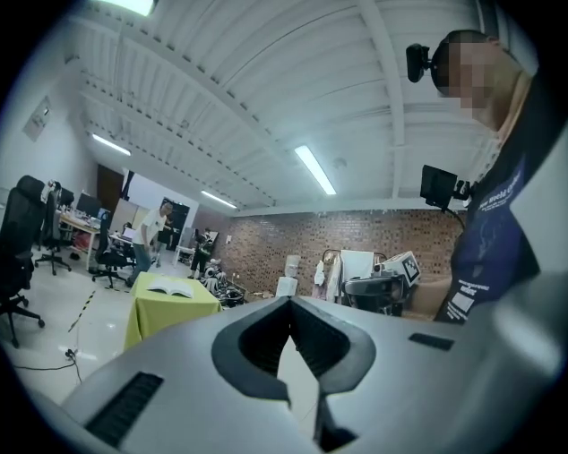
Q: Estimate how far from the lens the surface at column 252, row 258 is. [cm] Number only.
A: 393.5
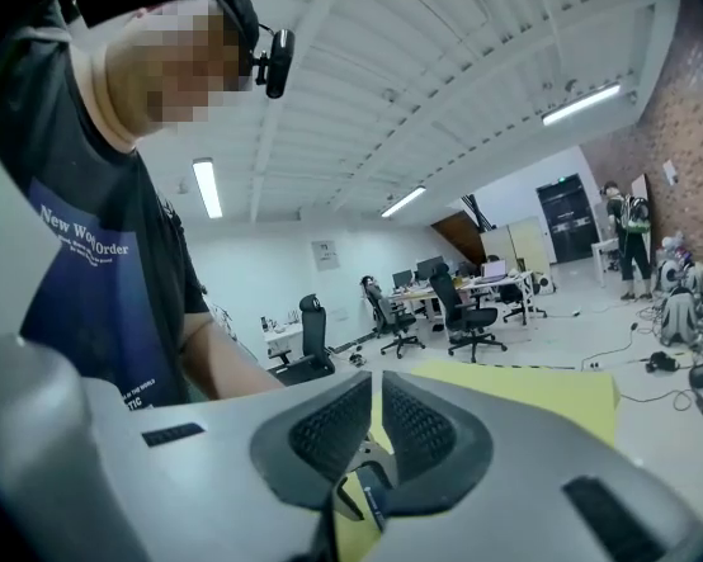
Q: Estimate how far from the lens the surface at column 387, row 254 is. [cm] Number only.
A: 463.8
